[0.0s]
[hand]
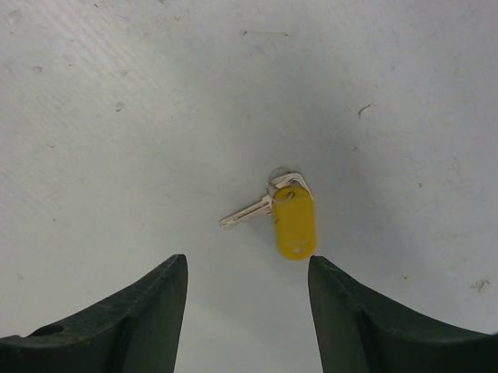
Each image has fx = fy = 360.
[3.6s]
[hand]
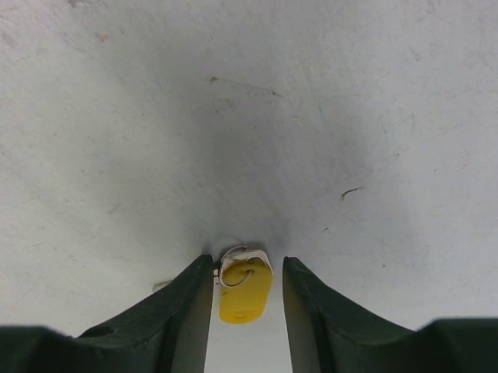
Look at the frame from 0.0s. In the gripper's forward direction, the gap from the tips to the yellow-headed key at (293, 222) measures 0.042m.
